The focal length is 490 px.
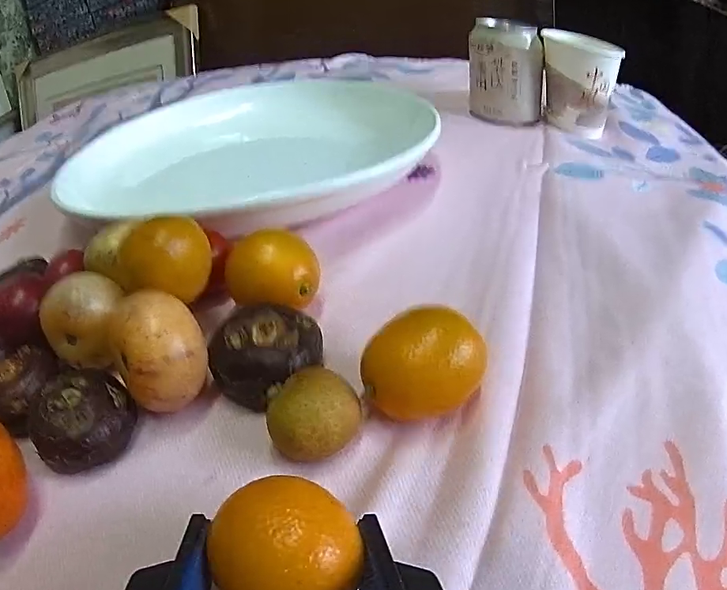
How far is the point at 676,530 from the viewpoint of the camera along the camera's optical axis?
0.389 feet

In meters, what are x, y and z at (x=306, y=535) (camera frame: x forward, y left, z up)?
(0.093, 0.011, -0.050)

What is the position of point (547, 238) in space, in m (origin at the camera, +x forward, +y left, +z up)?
(0.245, -0.097, 0.033)

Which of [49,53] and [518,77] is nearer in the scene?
[518,77]

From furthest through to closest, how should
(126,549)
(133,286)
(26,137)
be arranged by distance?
(26,137) → (133,286) → (126,549)

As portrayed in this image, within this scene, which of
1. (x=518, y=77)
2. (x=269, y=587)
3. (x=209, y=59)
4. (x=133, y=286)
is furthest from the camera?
(x=209, y=59)

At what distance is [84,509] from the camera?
132 millimetres

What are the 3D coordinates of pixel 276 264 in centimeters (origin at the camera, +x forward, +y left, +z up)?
(18.7, 3.3, 1.2)

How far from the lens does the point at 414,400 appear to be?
5.80 inches

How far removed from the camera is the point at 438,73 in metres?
0.53

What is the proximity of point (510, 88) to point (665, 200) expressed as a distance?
0.17 metres

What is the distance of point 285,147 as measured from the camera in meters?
0.35

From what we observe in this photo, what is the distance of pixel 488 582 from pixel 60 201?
0.922 feet

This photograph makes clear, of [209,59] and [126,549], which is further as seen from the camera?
[209,59]

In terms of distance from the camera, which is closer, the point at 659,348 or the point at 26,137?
the point at 659,348

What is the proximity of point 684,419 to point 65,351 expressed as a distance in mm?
246

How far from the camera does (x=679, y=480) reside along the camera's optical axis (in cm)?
13.2

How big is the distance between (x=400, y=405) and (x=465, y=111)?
36.2 centimetres

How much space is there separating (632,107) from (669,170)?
192 mm

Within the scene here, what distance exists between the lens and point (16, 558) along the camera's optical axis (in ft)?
0.38

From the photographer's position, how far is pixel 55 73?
3.826 feet

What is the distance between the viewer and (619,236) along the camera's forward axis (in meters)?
0.24

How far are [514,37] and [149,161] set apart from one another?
12.27 inches
